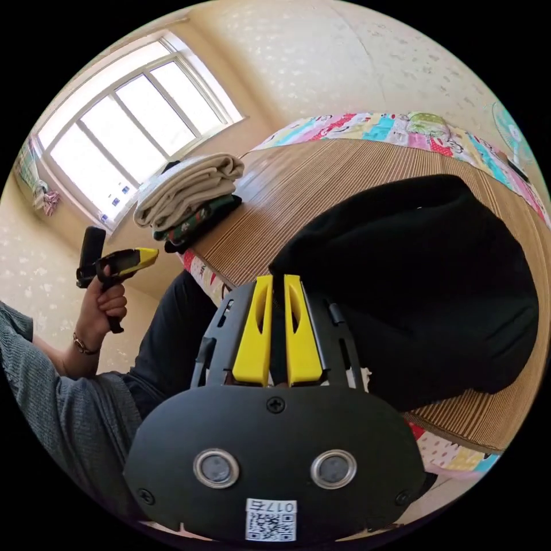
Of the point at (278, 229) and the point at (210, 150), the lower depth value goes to the point at (278, 229).
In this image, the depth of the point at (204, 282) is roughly 52.0 cm.
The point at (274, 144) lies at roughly 109.2 cm from the camera.
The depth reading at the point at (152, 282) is 170.8 cm.
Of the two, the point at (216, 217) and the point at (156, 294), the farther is the point at (156, 294).
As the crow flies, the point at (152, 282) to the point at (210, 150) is 178.7 cm.
